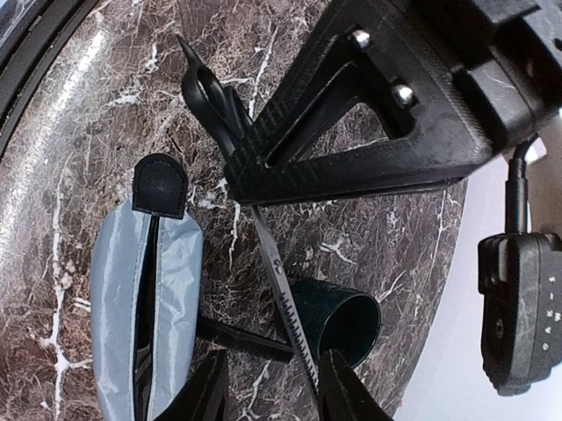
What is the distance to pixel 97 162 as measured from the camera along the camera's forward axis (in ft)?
0.744

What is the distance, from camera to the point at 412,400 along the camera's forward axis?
1.646 feet

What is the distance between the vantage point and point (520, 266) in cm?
6.3

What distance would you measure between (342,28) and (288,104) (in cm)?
2.9

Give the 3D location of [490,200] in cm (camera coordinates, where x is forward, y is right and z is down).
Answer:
(54.3, 47.9, -2.4)

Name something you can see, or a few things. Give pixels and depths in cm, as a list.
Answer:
- black comb [246,340]: 30.5 cm
- dark green cup [342,320]: 33.0 cm

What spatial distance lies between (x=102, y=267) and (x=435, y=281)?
549mm

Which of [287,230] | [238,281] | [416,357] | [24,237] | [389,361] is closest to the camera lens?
[24,237]

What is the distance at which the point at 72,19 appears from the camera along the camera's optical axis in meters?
0.199

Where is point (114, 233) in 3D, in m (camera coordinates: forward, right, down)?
(0.158, -0.091, 0.013)

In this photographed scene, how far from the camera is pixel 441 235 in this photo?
0.509 metres

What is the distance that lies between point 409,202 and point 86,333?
0.464 m

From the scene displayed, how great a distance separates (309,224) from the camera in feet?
1.127

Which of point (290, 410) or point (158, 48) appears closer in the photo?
point (158, 48)

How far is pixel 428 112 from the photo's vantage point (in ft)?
0.215

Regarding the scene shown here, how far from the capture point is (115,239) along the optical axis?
0.519 ft

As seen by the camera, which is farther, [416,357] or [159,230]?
[416,357]

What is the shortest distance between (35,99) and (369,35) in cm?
26.6
